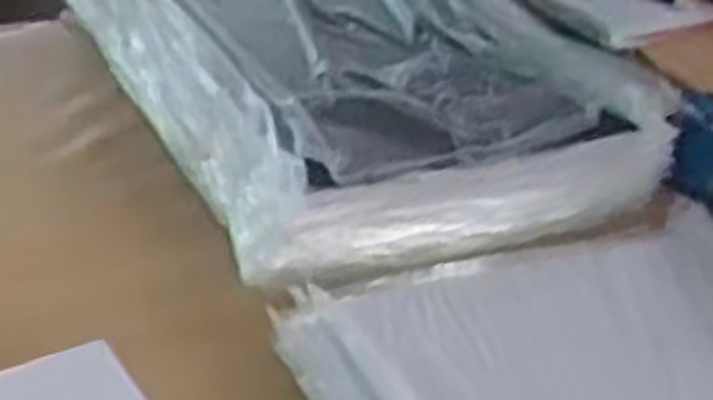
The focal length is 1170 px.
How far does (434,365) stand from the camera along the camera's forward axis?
0.672 metres

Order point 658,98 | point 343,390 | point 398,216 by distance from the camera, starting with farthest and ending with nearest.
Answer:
1. point 658,98
2. point 398,216
3. point 343,390

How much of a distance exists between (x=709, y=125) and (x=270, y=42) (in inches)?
12.88

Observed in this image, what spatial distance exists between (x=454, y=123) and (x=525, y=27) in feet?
0.525

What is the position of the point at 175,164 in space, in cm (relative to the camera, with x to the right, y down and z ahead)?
(-13.6, -2.7, 87.1)

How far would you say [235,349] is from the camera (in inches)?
29.59

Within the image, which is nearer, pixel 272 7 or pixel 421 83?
pixel 421 83

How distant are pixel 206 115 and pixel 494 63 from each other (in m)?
0.231

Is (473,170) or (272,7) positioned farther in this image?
(272,7)

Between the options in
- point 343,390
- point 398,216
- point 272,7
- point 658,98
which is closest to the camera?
point 343,390

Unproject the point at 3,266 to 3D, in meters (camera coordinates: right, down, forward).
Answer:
(-0.247, 0.046, 0.804)

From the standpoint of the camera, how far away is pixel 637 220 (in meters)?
0.838

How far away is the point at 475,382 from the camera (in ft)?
2.176

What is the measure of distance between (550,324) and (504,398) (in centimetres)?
7.7

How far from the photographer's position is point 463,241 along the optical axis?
81.3 cm

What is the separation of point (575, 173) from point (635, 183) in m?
0.044

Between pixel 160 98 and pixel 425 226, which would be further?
pixel 160 98

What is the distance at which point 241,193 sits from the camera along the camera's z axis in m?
0.758

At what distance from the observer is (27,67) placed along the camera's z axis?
974 millimetres

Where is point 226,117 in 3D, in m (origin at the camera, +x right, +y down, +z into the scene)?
(-0.088, -0.056, 0.793)

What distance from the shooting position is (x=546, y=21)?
94.3cm

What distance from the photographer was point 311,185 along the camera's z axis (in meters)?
0.738

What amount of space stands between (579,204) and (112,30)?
421 millimetres
